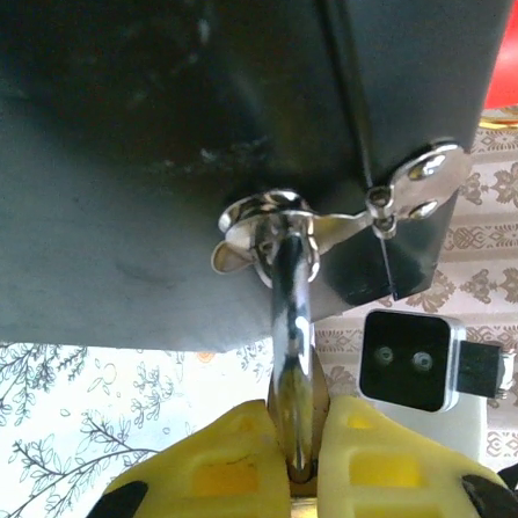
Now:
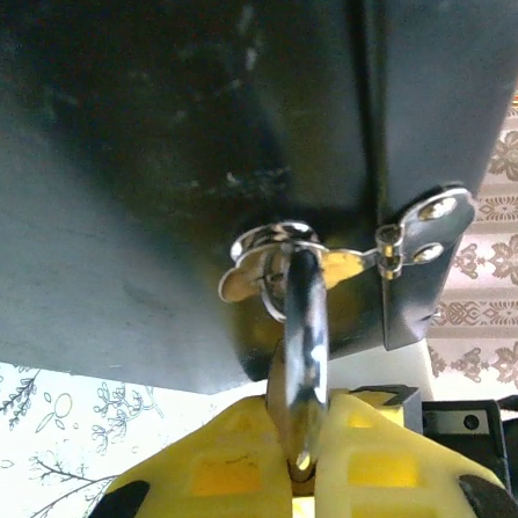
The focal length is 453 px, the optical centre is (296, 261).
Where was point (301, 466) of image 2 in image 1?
moved
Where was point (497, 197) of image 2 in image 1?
[506, 224]
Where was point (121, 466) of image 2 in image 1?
[152, 442]
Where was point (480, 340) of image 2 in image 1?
hidden
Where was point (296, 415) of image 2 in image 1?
moved
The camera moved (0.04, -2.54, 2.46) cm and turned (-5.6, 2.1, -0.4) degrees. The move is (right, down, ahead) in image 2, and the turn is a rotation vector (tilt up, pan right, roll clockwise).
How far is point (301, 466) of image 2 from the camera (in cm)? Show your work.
Same point in image 1: it moved, so can't triangulate
Depth by eye ≈ 6.8 cm
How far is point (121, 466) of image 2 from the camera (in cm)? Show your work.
Same point in image 1: (152, 442)
Lens distortion: small
With the camera's turn undone = (152, 442) rotated by (5.6, -2.1, 0.4) degrees = (138, 393)
Shift in y = 393 - 466 = -73 px
Pixels from centre = 393 - 261 = 132 px
Depth = (focal length · move down - pixels from centre · move ahead) / shift = (453 · (-2.54) - 132 · 2.46) / (-73) = (-1150.62 - 324.72) / (-73) = -1475.34 / (-73) = 20.2 cm
